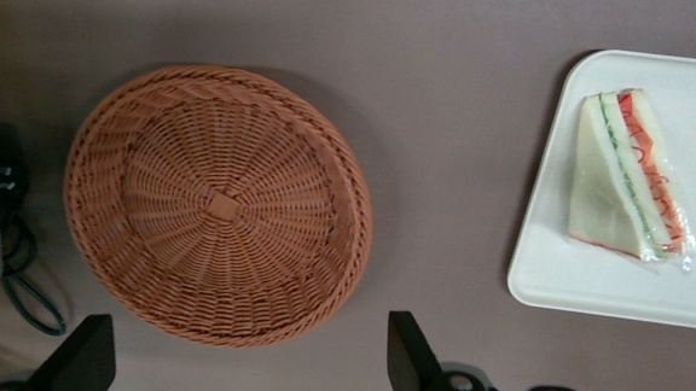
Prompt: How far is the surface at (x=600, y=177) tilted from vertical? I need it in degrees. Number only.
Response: 35

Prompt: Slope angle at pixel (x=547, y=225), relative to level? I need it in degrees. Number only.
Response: 1

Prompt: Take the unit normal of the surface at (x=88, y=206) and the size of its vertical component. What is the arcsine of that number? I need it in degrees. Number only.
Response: 32

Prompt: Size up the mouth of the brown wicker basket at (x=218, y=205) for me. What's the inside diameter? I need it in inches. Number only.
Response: 10.8

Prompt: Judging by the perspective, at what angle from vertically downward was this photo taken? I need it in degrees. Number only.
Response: 25

